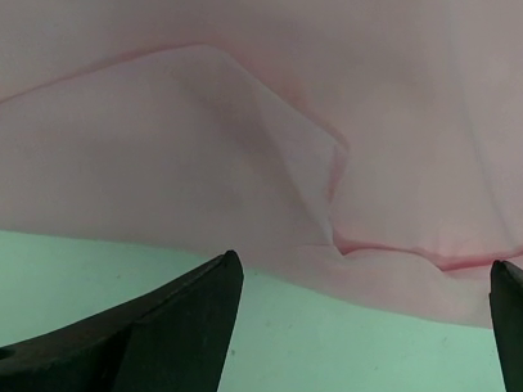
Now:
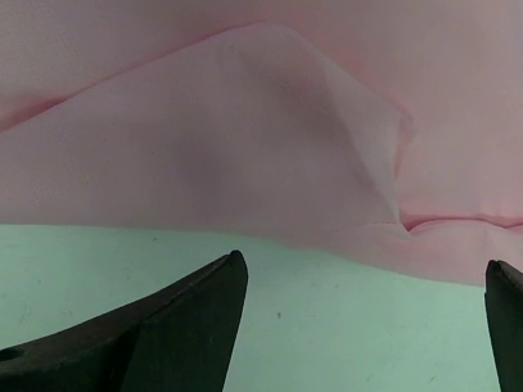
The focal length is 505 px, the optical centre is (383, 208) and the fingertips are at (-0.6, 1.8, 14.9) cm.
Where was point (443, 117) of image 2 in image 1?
[381, 152]
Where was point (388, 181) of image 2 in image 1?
[322, 205]
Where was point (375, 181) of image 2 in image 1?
[308, 203]
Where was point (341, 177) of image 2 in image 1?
[279, 201]
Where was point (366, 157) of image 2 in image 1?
[300, 179]
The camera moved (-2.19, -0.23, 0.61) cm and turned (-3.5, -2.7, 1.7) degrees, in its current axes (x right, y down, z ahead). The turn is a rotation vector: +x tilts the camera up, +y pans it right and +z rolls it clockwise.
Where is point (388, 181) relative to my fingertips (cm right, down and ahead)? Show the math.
Same point in image 1: (322, 205)
Lens distortion: small
With the camera's turn undone = (322, 205) rotated by (3.5, 2.7, -1.7) degrees = (345, 176)
Disparity in x = 345 - 388 = -43 px
Pixels from centre = 345 - 383 = -38 px
Depth = (focal length · move right - pixels from centre · move ahead) / disparity = (505 · (-2.19) - (-38) · 0.61) / (-43) = (-1105.95 - (-23.18)) / (-43) = -1082.77 / (-43) = 25.2 cm
Right of the camera = (x - centre x) · depth / focal length = (388 - 383) · 25.2 / 505 = 0.2 cm
Down from the camera = (y - centre y) · depth / focal length = (181 - 208) · 25.2 / 505 = -1.3 cm
Offset = (right, down, depth) - fingertips = (0.2, -1.3, 25.2) - (-0.6, 1.8, 14.9) = (0.8, -3.1, 10.3) cm
Between the fingers? no
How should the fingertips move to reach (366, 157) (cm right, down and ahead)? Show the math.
Same point in image 1: (300, 179)
Lens distortion: small
With the camera's turn undone = (300, 179) rotated by (3.5, 2.7, -1.7) degrees = (323, 150)
Disparity in x = 323 - 366 = -43 px
Pixels from centre = 323 - 383 = -60 px
Depth = (focal length · move right - pixels from centre · move ahead) / disparity = (505 · (-2.19) - (-60) · 0.61) / (-43) = (-1105.95 - (-36.6)) / (-43) = -1069.35 / (-43) = 24.9 cm
Right of the camera = (x - centre x) · depth / focal length = (366 - 383) · 24.9 / 505 = -0.8 cm
Down from the camera = (y - centre y) · depth / focal length = (157 - 208) · 24.9 / 505 = -2.5 cm
Offset = (right, down, depth) - fingertips = (-0.8, -2.5, 24.9) - (-0.6, 1.8, 14.9) = (-0.2, -4.3, 10.0) cm
Between the fingers? no
